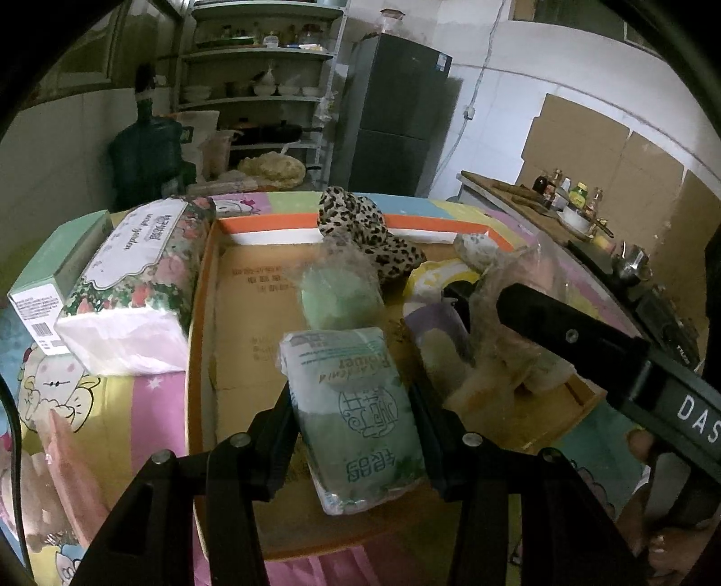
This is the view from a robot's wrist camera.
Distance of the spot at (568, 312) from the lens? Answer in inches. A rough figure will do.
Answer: 3
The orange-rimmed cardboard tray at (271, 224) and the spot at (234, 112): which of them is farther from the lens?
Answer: spot at (234, 112)
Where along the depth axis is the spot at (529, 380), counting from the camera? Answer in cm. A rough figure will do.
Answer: 16
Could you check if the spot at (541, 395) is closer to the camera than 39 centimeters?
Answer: Yes
